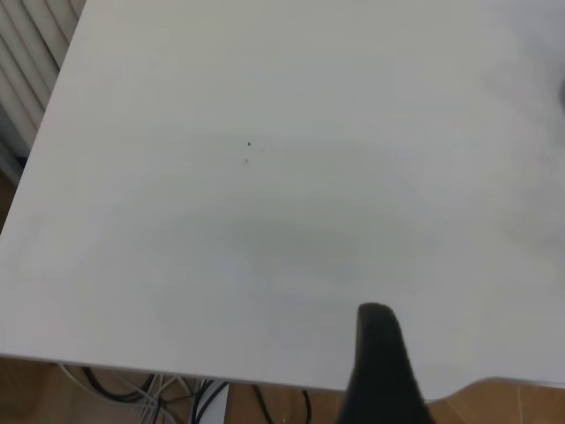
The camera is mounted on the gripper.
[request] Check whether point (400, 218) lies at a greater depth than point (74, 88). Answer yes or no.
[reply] no
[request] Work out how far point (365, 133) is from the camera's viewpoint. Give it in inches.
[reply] approximately 22.2 inches
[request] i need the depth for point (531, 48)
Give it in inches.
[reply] approximately 24.3 inches
